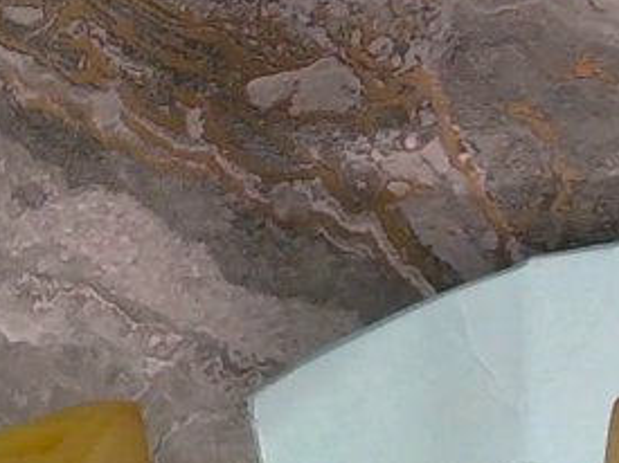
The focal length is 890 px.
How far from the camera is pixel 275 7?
12.6cm

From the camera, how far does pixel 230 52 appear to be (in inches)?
5.02

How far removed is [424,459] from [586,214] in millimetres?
44

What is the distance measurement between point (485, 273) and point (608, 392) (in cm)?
2.7

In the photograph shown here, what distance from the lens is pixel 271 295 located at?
13.5 cm

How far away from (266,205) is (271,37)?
0.03 meters

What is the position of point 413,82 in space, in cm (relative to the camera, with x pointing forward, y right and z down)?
(13.0, 1.6, -2.2)

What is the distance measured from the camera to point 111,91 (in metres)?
0.13

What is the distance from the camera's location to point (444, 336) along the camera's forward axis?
12.8 centimetres

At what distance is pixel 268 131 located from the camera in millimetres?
130

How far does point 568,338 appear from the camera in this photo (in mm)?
136

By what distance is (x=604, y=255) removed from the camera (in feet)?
0.43

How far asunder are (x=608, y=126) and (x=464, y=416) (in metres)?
0.05

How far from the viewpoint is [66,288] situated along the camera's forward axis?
133mm

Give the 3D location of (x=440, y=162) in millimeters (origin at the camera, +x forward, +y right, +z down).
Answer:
(133, 20, -10)

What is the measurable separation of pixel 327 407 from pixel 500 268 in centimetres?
3.6

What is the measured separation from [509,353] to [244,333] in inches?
1.57

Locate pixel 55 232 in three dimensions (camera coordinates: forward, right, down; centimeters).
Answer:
(13.1, -3.7, 0.0)
